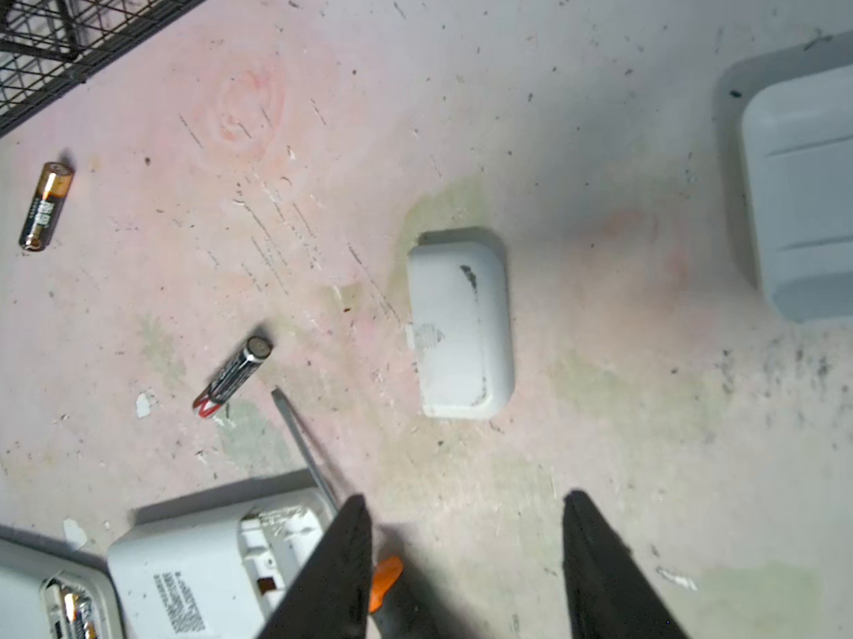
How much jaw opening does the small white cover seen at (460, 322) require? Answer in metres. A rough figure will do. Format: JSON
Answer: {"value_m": 0.03}
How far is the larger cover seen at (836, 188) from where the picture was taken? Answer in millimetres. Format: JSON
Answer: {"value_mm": 116}
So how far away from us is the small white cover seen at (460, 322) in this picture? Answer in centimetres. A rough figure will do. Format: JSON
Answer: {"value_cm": 15}
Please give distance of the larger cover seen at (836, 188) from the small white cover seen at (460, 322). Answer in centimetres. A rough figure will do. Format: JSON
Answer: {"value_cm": 11}
